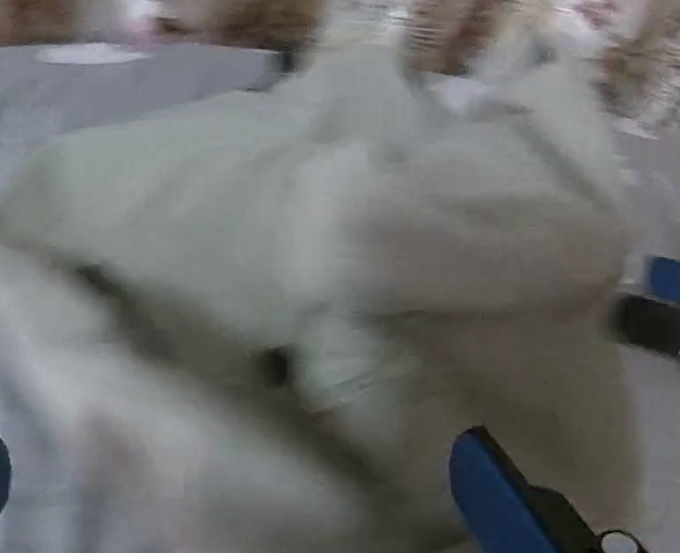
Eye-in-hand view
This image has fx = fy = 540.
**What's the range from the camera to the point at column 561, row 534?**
7.8 centimeters

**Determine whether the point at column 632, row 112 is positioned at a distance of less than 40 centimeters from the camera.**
no

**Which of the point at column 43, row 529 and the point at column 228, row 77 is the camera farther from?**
the point at column 228, row 77

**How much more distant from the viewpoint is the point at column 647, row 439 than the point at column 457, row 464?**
19.5 centimeters

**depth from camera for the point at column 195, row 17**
38.7 centimeters

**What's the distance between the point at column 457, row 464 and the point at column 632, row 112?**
77.0 centimeters

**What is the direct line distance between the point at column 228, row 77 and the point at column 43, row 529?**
32.3 centimeters

